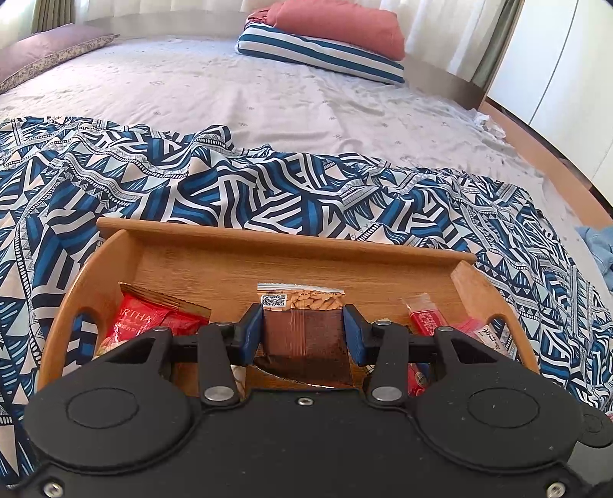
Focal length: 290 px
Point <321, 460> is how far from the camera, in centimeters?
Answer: 4 centimeters
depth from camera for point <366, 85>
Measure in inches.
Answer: 33 inches
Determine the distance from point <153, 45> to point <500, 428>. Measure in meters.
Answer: 1.27 meters
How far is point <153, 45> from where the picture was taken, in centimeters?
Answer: 80 centimeters
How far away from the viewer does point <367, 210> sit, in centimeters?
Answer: 32 centimeters
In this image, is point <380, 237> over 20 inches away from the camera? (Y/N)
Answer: N
